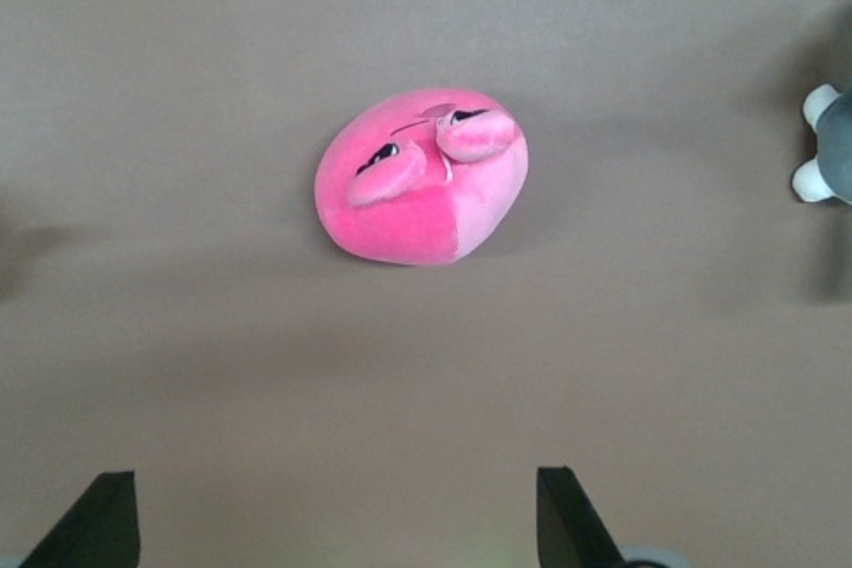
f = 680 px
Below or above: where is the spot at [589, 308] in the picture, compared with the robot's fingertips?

above

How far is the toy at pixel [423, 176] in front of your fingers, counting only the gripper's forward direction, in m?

0.355 m

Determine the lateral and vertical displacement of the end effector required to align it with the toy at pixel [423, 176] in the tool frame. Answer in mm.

44 mm right, then 61 mm up

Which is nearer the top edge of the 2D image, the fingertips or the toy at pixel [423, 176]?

the toy at pixel [423, 176]

